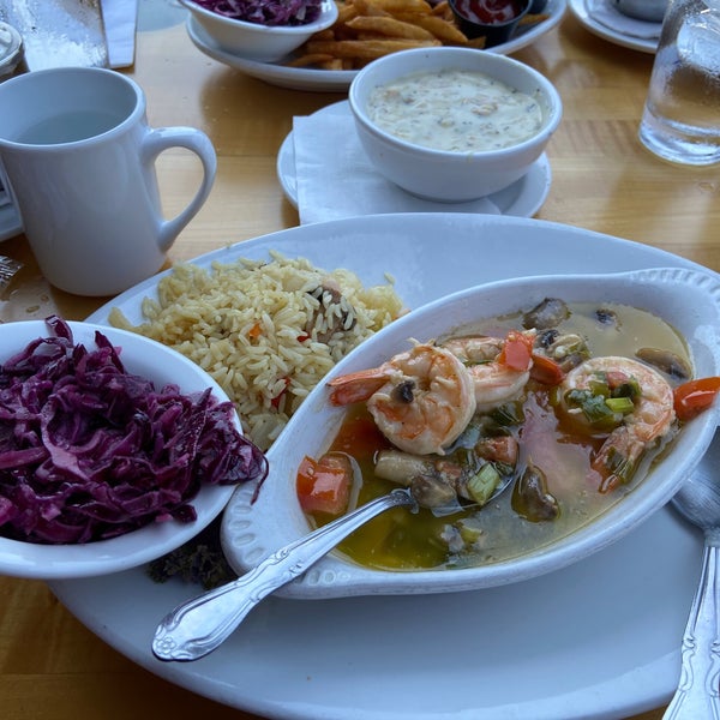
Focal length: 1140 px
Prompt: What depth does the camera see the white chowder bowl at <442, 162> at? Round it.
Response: 63 cm

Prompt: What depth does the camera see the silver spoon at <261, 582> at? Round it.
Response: 45 cm

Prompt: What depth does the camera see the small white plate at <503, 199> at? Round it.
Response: 67 cm

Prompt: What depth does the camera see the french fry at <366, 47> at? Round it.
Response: 75 cm

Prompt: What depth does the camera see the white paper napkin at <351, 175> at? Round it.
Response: 69 cm

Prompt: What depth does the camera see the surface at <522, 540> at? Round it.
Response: 49 cm

